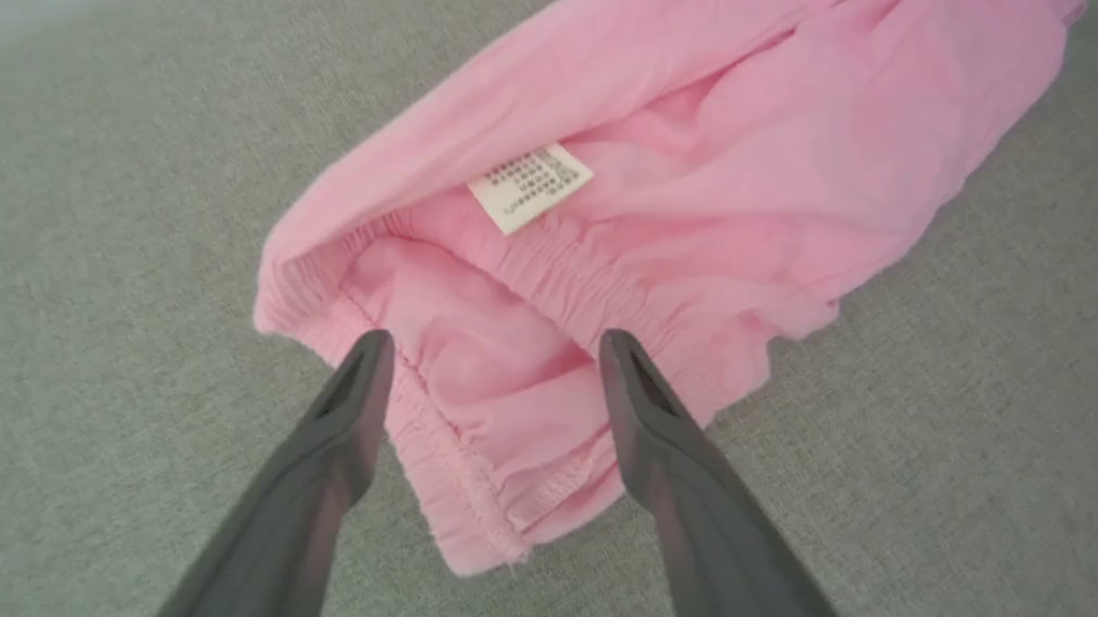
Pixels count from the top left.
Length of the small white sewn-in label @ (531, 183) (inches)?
Probably 1.3 inches.
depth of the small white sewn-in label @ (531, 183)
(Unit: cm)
Somewhere near 15.8 centimetres.
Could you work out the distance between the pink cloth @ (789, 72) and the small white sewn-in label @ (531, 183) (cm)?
Approximately 9.8 centimetres.
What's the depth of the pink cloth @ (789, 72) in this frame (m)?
The depth is 0.176 metres.
